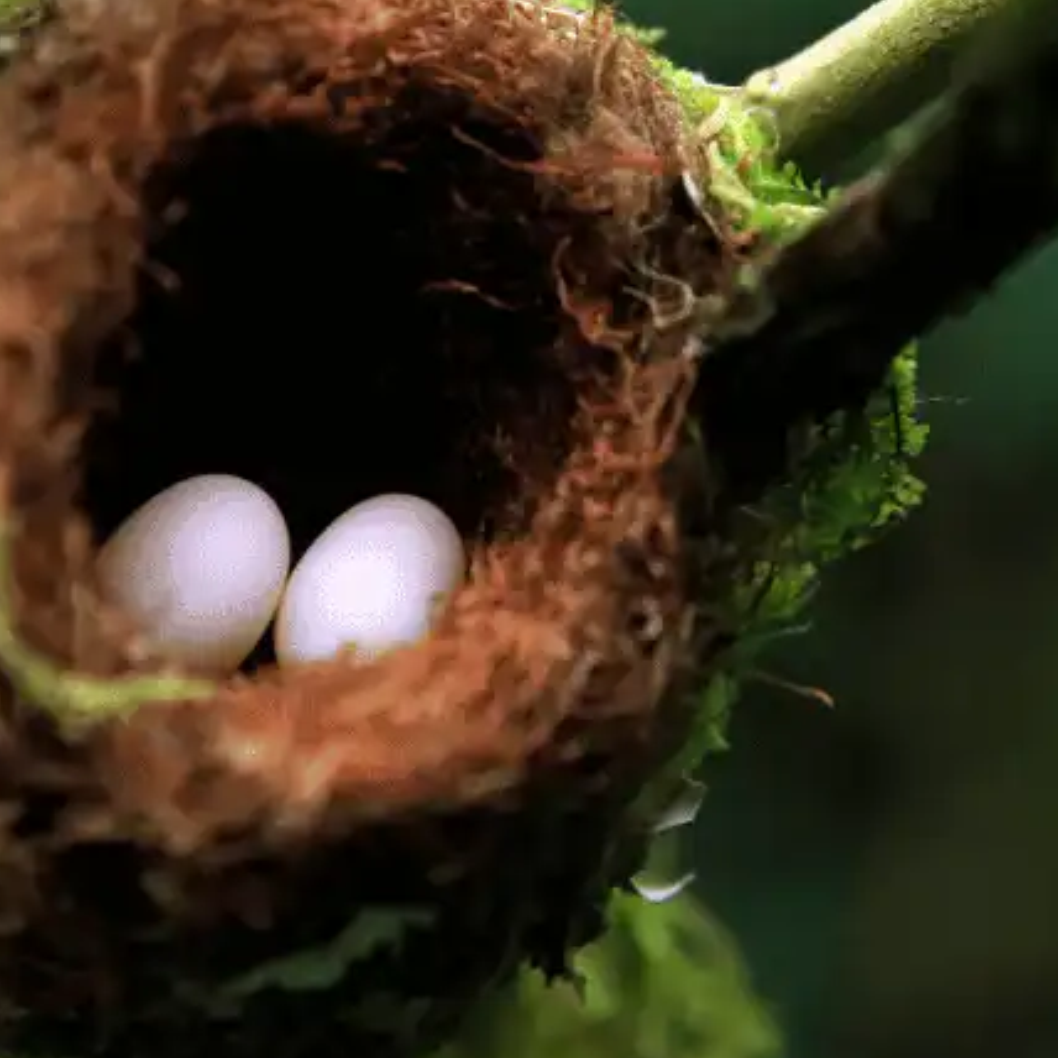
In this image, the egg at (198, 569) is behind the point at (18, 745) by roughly 3 cm.
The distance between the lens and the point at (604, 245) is 22 cm.
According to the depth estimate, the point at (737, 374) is 21 cm from the camera.
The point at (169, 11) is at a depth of 21 cm.
